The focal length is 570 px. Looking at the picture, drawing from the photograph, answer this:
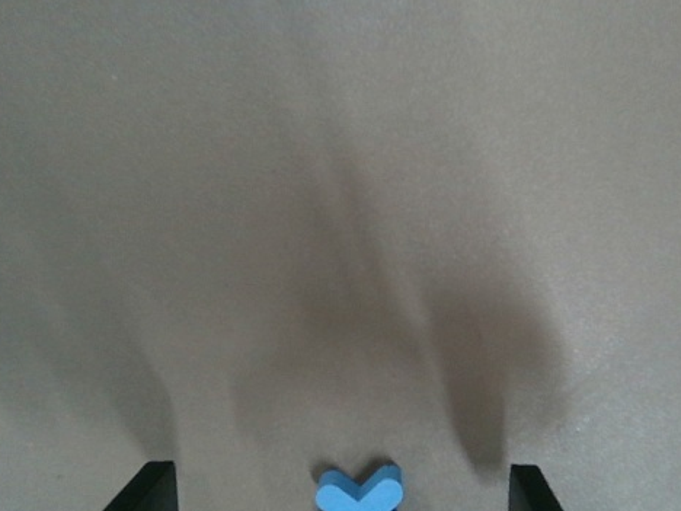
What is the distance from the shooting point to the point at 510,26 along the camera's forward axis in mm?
136

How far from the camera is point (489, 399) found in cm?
15.0

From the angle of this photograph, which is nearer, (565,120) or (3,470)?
(565,120)

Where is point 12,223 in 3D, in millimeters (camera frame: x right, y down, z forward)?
(-87, -8, 156)

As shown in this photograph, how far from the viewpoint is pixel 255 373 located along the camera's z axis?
15.6 cm

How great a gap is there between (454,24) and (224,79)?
0.058 metres

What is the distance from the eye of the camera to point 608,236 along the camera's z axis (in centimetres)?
14.0

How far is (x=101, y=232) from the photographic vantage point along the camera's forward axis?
0.154 meters

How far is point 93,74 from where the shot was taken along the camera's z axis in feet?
0.485

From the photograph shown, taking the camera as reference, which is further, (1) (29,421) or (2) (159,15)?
(1) (29,421)

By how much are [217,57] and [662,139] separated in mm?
112

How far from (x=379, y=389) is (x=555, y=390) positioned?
0.048 meters

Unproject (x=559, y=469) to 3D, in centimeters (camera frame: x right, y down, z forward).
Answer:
(6.1, 6.0, 15.1)

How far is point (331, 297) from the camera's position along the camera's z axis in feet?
0.493

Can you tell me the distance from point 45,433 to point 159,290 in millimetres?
56

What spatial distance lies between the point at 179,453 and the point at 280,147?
9.1 centimetres

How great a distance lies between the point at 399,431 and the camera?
15.4 centimetres

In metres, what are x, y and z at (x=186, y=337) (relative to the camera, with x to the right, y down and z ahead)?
(-0.042, 0.022, 0.156)

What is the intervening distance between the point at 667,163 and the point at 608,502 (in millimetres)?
94

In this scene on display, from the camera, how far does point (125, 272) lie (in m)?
0.155
